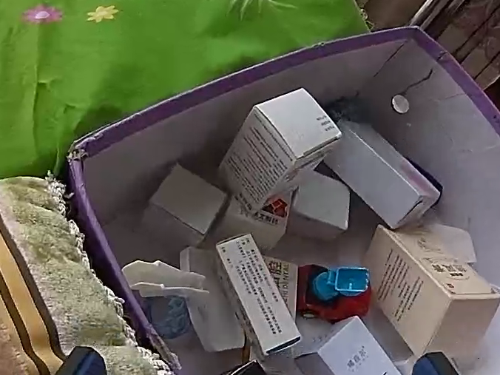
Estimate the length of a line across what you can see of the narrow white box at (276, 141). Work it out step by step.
True size ~ 7.7 cm
Edges: (227, 186), (319, 104)
Size in the image = sqrt((319 - 227)**2 + (186 - 104)**2) = 123 px
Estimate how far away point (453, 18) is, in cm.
126.8
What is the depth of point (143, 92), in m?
0.220
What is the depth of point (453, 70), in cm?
33.7
